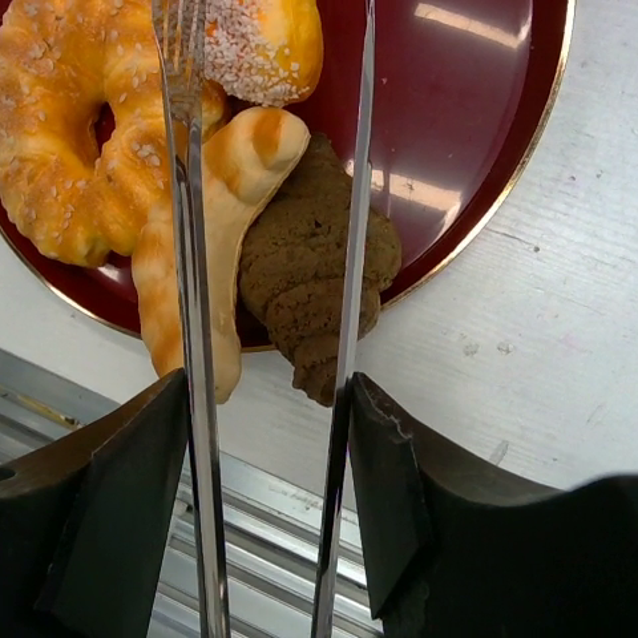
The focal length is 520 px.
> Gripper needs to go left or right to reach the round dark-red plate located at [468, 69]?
right
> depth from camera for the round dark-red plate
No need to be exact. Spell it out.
twenty-four centimetres
